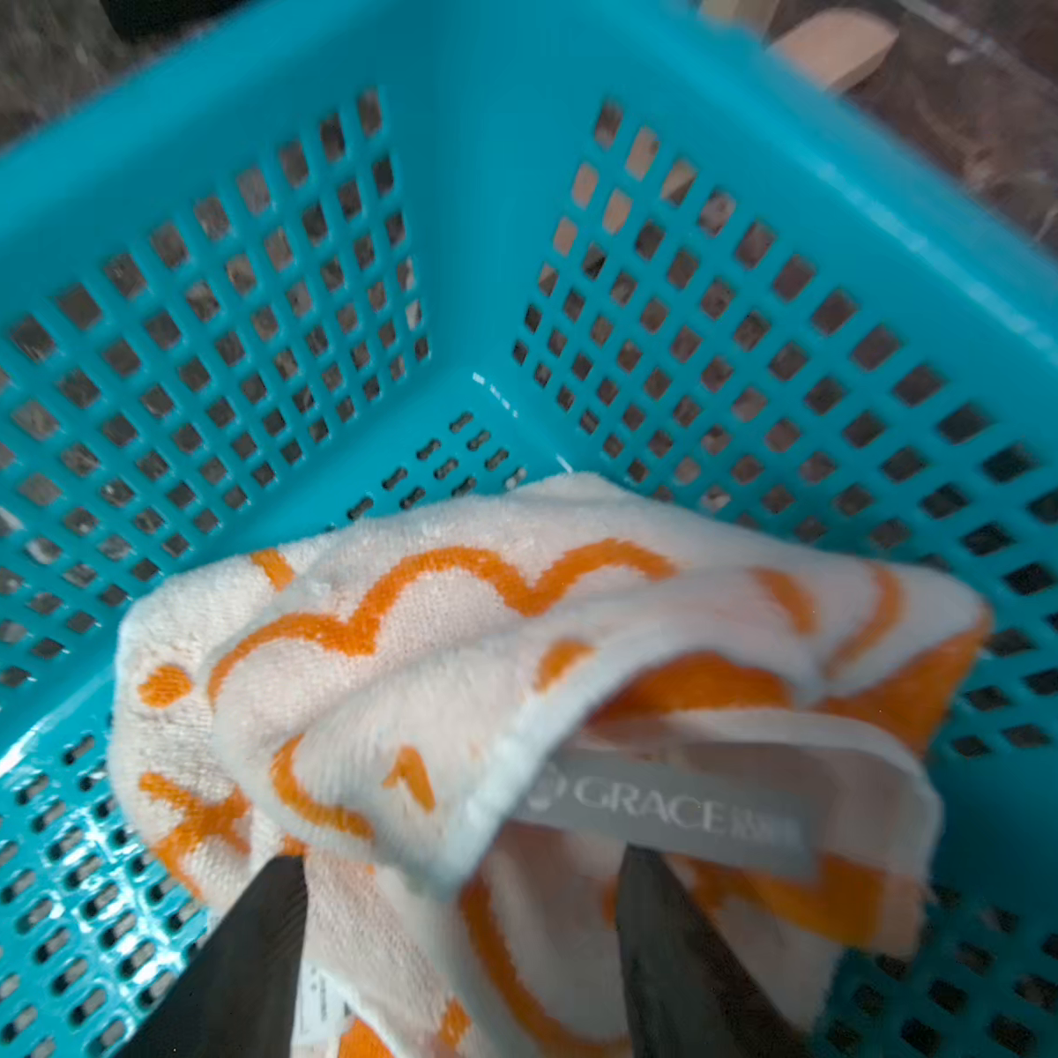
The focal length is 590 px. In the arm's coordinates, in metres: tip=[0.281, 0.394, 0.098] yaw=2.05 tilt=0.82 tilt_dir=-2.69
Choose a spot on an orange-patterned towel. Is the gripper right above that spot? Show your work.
Orange-patterned towel: at (358, 677)
Where the gripper would land: (447, 839)
Offset right in the image ≈ -0.021 m
Offset up in the image ≈ 0.033 m
Image right, in the arm's axes = (cos(yaw), sin(yaw)) = (cos(2.05), sin(2.05)) = (-0.461, 0.887)
Image up, in the arm's axes = (-sin(yaw), cos(yaw)) = (-0.887, -0.461)
Move = offset right × image right + offset up × image up = -0.021 × (-0.461, 0.887) + 0.033 × (-0.887, -0.461) = (-0.020, -0.034) m
Target = tip + move = (0.281, 0.394) + (-0.020, -0.034) = (0.261, 0.360) m
Distance to move = √((-0.020)² + (-0.034)²) = 0.039 m
Lined up (within 0.02 m)? 0.039 ≥ 0.02, so no
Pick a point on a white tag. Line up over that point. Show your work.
White tag: at (323, 1011)
Where the gripper would land: (447, 839)
Offset right in the image ≈ -0.031 m
Offset up in the image ≈ -0.036 m
Image right, in the arm's axes = (cos(yaw), sin(yaw)) = (cos(2.05), sin(2.05)) = (-0.461, 0.887)
Image up, in the arm's axes = (-sin(yaw), cos(yaw)) = (-0.887, -0.461)
Move = offset right × image right + offset up × image up = -0.031 × (-0.461, 0.887) + (-0.036) × (-0.887, -0.461) = (0.046, -0.011) m
Target = tip + move = (0.281, 0.394) + (0.046, -0.011) = (0.327, 0.383) m
Distance to move = √(0.046² + (-0.011)²) = 0.047 m
Lined up to begin with (within 0.02 m)? 0.047 ≥ 0.02, so no
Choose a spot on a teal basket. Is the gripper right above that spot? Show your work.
Teal basket: at (299, 299)
Where the gripper would land: (447, 839)
Offset right in the image ≈ -0.041 m
Offset up in the image ≈ 0.122 m
Image right, in the arm's axes = (cos(yaw), sin(yaw)) = (cos(2.05), sin(2.05)) = (-0.461, 0.887)
Image up, in the arm's axes = (-sin(yaw), cos(yaw)) = (-0.887, -0.461)
Move = offset right × image right + offset up × image up = -0.041 × (-0.461, 0.887) + 0.122 × (-0.887, -0.461) = (-0.089, -0.093) m
Target = tip + move = (0.281, 0.394) + (-0.089, -0.093) = (0.192, 0.301) m
Distance to move = √((-0.089)² + (-0.093)²) = 0.129 m
Lined up (within 0.02 m)? 0.129 ≥ 0.02, so no
